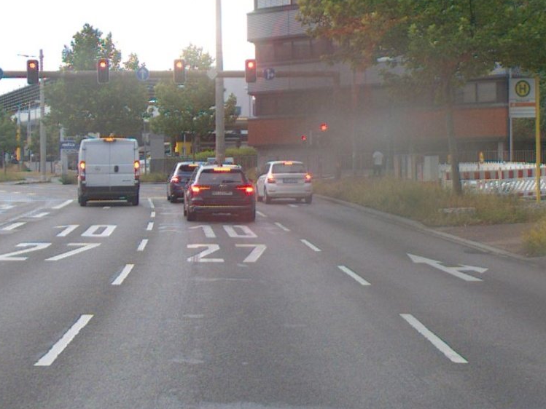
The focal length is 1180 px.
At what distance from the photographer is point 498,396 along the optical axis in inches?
312

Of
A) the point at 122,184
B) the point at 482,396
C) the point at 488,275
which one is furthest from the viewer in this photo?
the point at 122,184

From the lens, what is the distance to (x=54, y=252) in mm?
19951

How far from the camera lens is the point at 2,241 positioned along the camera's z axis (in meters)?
22.6

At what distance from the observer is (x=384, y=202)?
35228 mm

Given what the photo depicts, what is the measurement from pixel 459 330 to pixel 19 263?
9.05 meters

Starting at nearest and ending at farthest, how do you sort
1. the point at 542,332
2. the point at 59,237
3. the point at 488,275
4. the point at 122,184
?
1. the point at 542,332
2. the point at 488,275
3. the point at 59,237
4. the point at 122,184

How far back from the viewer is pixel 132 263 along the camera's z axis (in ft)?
59.6

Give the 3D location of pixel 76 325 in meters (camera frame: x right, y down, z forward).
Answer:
(-1.83, 1.08, 11.05)

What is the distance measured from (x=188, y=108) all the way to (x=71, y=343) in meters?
66.5

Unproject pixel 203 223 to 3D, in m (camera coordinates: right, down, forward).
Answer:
(-1.76, 0.44, 29.69)

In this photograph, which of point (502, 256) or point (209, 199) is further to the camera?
point (209, 199)

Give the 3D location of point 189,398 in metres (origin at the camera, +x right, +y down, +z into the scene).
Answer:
(-0.55, 1.22, 7.81)

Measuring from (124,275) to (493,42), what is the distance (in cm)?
1577

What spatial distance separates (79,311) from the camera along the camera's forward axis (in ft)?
40.3

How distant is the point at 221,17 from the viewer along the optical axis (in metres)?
68.3

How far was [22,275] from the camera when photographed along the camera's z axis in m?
16.1

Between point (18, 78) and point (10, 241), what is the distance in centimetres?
3155

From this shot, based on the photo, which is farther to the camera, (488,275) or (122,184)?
(122,184)

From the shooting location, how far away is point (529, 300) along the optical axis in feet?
44.0

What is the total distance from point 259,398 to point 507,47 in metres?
24.0

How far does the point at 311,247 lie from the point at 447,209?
320 inches
